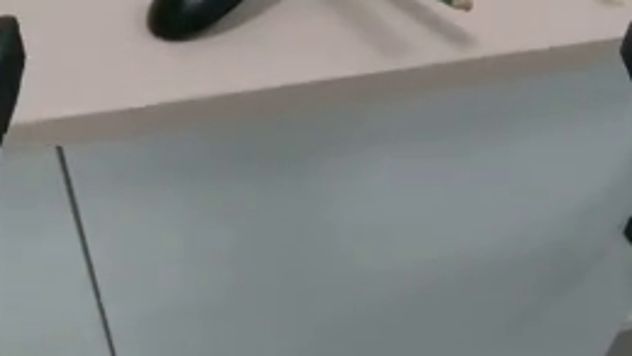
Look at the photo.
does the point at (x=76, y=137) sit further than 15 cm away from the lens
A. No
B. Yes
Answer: B
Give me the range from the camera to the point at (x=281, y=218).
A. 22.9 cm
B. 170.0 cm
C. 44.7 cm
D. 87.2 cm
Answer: C
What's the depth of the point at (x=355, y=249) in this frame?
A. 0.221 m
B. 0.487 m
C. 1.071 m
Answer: B
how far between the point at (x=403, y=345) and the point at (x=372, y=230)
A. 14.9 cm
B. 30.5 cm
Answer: A
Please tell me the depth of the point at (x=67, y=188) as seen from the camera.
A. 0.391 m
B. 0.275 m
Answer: A
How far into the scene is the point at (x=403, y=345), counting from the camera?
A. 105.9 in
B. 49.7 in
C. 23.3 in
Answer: C
